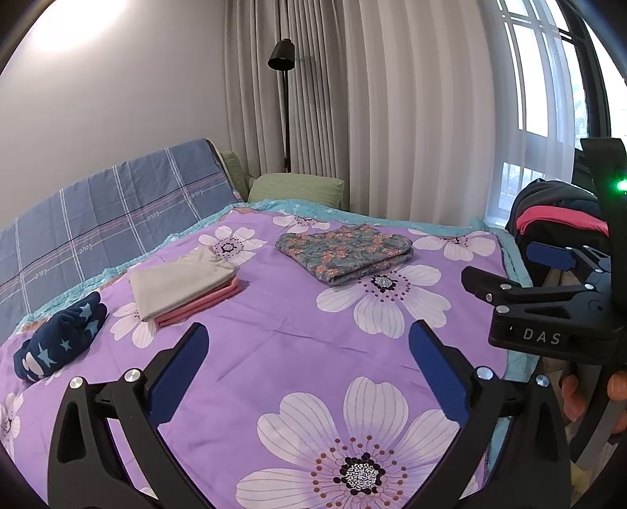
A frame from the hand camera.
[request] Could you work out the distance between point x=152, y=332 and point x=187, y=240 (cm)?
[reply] roughly 45.4 centimeters
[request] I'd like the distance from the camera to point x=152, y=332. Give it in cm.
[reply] roughly 35.5 centimeters
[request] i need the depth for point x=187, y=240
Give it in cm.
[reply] roughly 74.5 centimeters
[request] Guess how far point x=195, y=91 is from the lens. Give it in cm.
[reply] roughly 116.3 centimeters
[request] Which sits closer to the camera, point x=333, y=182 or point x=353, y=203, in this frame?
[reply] point x=333, y=182
